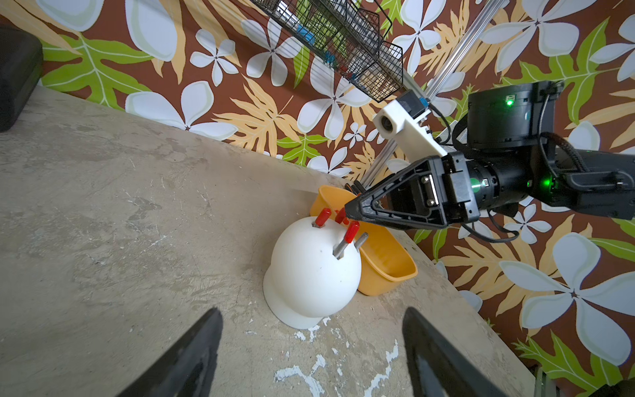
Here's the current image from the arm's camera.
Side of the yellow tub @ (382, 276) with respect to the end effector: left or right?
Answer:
right
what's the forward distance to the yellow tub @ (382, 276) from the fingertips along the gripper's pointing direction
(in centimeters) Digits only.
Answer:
21
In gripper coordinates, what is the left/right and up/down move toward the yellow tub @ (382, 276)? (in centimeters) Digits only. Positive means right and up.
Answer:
[11, -19]
